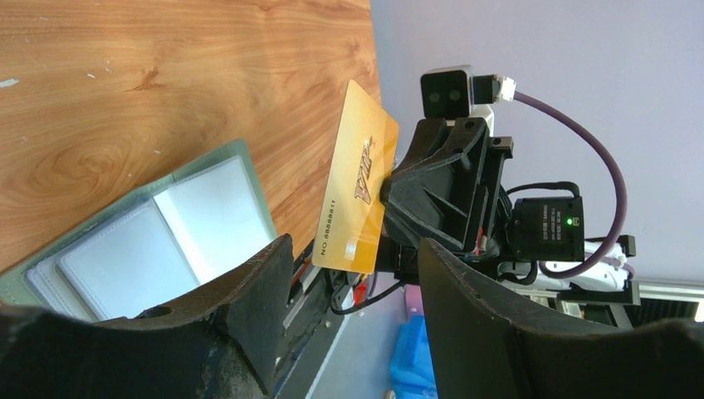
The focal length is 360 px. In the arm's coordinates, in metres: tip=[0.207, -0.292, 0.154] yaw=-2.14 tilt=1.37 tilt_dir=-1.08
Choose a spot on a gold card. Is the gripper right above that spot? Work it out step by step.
Gold card: pixel (345, 245)
Going straight down, the gripper lands at: (132, 243)
Gap right in the picture ≈ 0.017 m
Gap up in the picture ≈ 0.000 m
Picture right, in the arm's axes = (cos(yaw), sin(yaw)) = (cos(-2.14), sin(-2.14)) = (-0.539, -0.842)
Picture up, in the arm's axes = (-sin(yaw), cos(yaw)) = (0.842, -0.539)
Move = gap right × picture right + gap up × picture up = 0.017 × (-0.539, -0.842) + 0.000 × (0.842, -0.539) = (-0.009, -0.014) m
Target = tip + move = (0.207, -0.292) + (-0.009, -0.014) = (0.198, -0.306) m
Length of the move = √((-0.009)² + (-0.014)²) = 0.017 m
Lined up (within 0.02 m)? 0.017 < 0.02, so yes
